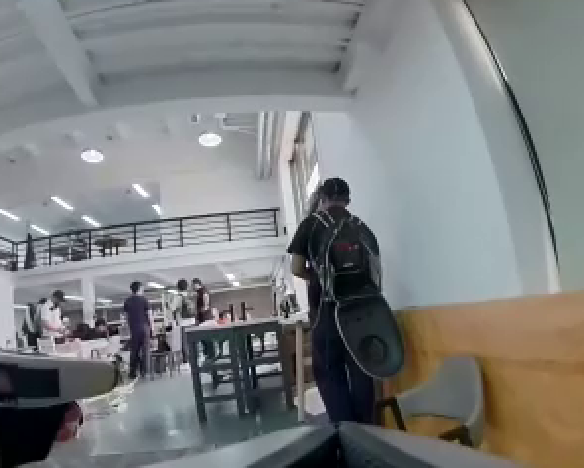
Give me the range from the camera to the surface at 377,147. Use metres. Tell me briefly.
Around 1.93 m.
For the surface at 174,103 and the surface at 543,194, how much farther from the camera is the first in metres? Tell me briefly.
The gap is 1.14 m.
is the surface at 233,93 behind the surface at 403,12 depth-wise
Yes.
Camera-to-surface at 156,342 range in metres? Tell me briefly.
4.51 m or so.
